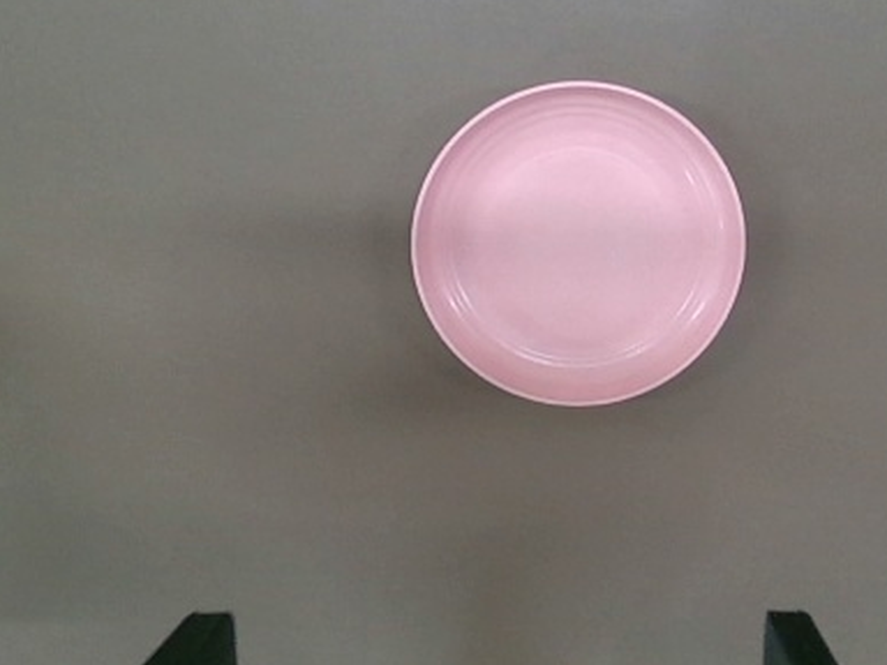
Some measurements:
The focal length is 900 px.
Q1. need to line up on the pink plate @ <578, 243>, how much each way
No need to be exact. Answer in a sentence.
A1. For a straight-on approach to the pink plate @ <578, 243>, shift the end effector 0.02 m to the right and 0.06 m up.

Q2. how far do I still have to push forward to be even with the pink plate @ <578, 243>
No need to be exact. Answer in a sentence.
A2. Counting only the direction the gripper points, the pink plate @ <578, 243> is ahead of the jaw tips by 0.39 m.

